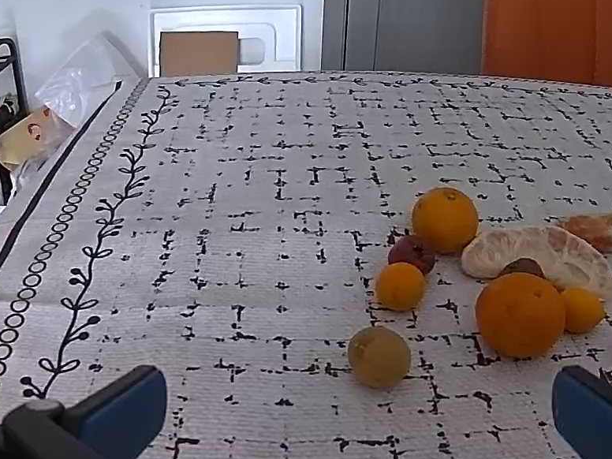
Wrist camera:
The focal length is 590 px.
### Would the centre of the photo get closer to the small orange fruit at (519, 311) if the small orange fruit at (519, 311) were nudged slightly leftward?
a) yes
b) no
a)

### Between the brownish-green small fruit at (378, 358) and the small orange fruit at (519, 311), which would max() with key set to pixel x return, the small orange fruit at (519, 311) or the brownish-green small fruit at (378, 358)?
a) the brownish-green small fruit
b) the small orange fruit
b)

